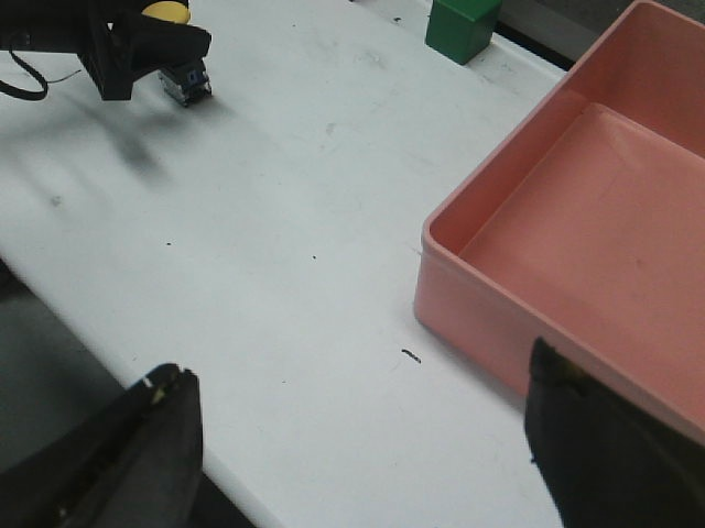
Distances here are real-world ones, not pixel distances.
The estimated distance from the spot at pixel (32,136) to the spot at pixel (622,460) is 0.488 m.
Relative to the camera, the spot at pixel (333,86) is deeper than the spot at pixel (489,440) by 0.166 m.
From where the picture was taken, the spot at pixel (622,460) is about 0.078 m away.
